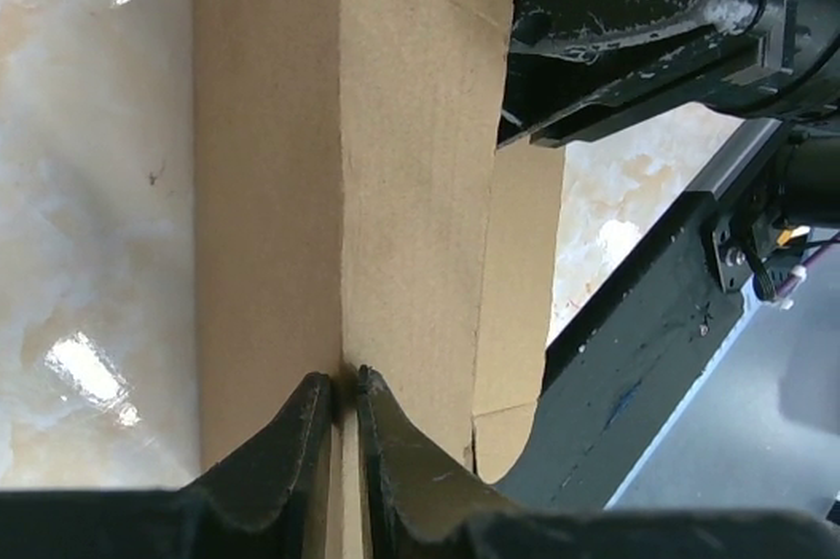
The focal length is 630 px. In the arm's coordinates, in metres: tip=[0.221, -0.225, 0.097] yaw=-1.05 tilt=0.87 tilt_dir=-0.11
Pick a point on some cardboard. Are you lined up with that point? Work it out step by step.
Cardboard: at (353, 39)
Where the gripper would land if lowered vertically: (268, 351)
Error right in the image ≈ 0.001 m
Error up in the image ≈ 0.078 m
Image right, in the arm's axes = (cos(yaw), sin(yaw)) = (cos(-1.05), sin(-1.05)) = (0.498, -0.867)
Image up, in the arm's axes = (-sin(yaw), cos(yaw)) = (0.867, 0.498)
Move = error right × image right + error up × image up = 0.001 × (0.498, -0.867) + 0.078 × (0.867, 0.498) = (0.068, 0.038) m
Goal = tip + move = (0.221, -0.225) + (0.068, 0.038) = (0.289, -0.187) m
Distance to move = √(0.068² + 0.038²) = 0.078 m
Lined up (within 0.02 m)? 0.078 ≥ 0.02, so no
